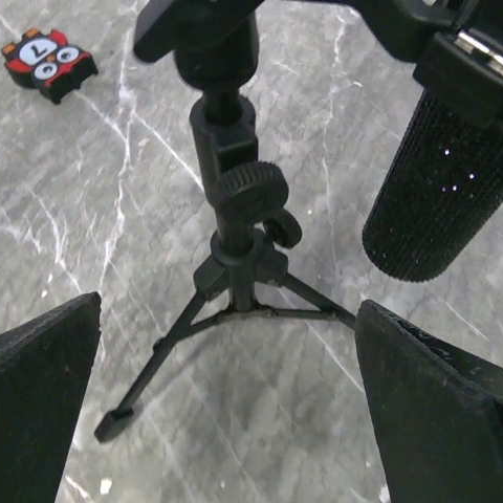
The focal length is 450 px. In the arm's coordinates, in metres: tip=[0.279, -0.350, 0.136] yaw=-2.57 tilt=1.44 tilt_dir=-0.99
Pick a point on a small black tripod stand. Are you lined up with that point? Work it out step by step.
Small black tripod stand: pixel (244, 182)
Spot straight below the gripper: (243, 397)
Error right in the picture ≈ 0.007 m
Error up in the picture ≈ 0.017 m
Picture right, in the arm's axes = (cos(yaw), sin(yaw)) = (cos(-2.57), sin(-2.57)) = (-0.841, -0.541)
Picture up, in the arm's axes = (-sin(yaw), cos(yaw)) = (0.541, -0.841)
Move = error right * picture right + error up * picture up = 0.007 * (-0.841, -0.541) + 0.017 * (0.541, -0.841) = (0.003, -0.018) m
Target = tip + move = (0.279, -0.350) + (0.003, -0.018) = (0.282, -0.368) m
Length of the move = sqrt(0.003^2 + (-0.018)^2) = 0.018 m
Lined up (within 0.02 m)? 0.018 < 0.02, so yes
